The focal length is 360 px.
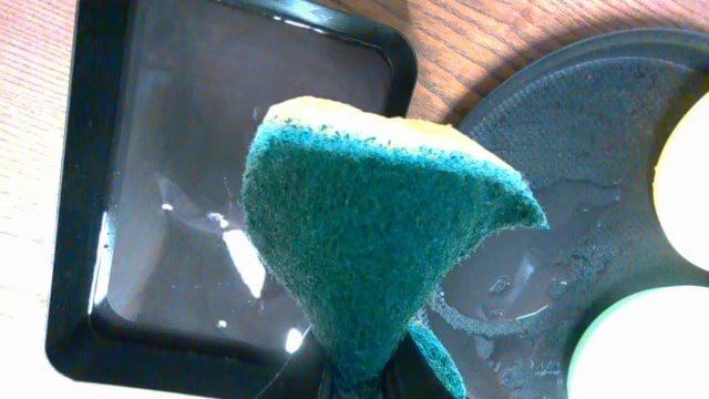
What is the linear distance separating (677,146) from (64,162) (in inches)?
16.58

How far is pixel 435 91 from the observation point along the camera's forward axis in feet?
0.865

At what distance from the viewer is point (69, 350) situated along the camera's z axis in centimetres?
24.7

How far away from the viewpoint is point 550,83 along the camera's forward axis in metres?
0.266

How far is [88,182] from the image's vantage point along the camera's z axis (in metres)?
0.229

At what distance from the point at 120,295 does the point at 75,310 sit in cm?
2.7

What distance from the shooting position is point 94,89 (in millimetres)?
215

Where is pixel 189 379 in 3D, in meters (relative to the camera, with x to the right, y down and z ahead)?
(-0.127, 0.136, 0.270)

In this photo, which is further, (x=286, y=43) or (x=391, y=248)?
(x=286, y=43)

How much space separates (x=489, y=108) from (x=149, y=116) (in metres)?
0.238

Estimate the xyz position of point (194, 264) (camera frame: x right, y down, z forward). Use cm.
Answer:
(-12.3, 4.8, 27.0)

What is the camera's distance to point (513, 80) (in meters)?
0.252

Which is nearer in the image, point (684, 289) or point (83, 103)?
point (83, 103)

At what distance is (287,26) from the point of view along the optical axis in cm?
23.8

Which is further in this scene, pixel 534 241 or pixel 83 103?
pixel 534 241

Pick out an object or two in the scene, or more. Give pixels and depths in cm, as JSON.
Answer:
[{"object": "sponge", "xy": [377, 233], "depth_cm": 6.4}]

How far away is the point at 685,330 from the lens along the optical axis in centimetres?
32.9

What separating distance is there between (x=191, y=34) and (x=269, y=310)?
20.7 centimetres
